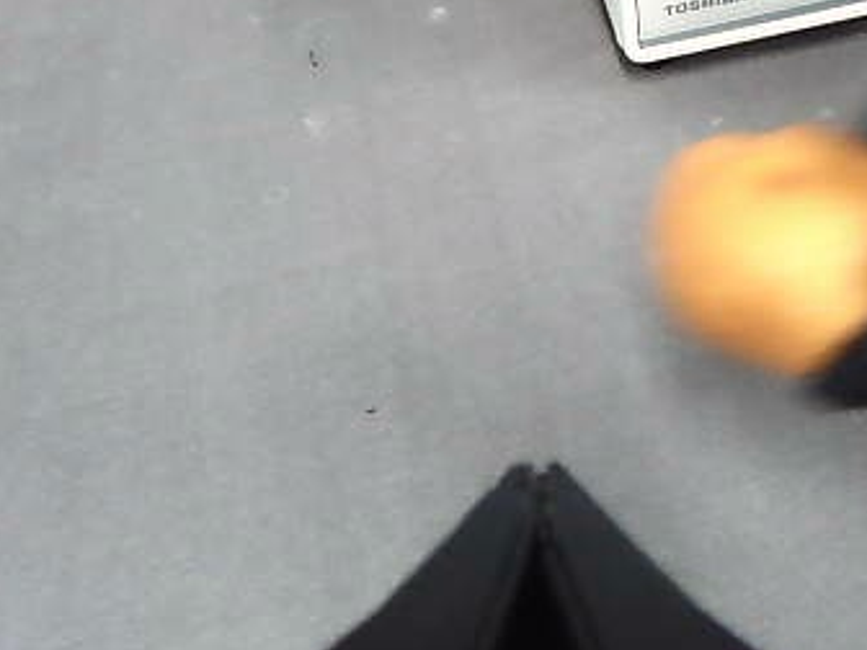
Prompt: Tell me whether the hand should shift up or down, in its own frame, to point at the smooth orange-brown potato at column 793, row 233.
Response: down

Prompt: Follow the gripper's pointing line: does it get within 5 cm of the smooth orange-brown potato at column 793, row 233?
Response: no

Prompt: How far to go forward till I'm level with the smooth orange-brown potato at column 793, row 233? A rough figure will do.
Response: 20 cm

